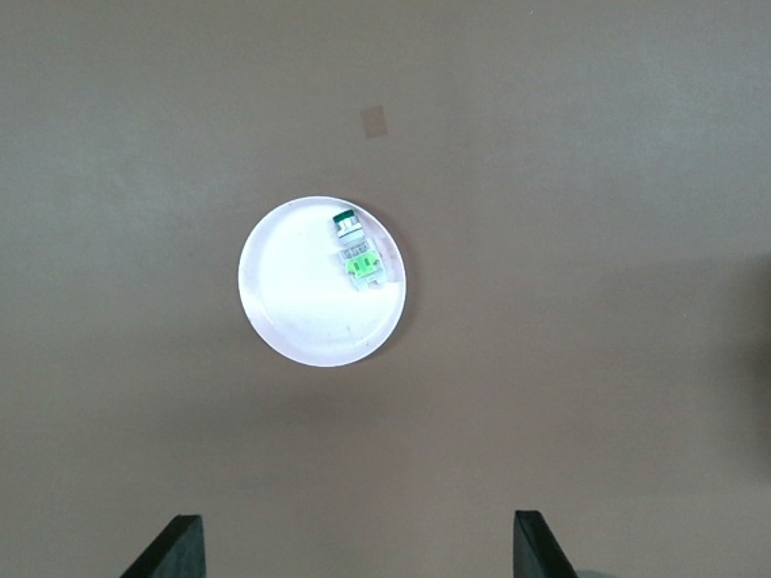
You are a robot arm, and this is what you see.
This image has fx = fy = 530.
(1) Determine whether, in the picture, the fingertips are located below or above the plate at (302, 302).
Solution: The fingertips appear below the plate at (302, 302) in the picture.
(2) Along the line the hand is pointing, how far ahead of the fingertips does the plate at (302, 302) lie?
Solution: Looks like 0.430 meters.
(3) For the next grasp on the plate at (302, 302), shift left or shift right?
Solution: Left, judging by the image.
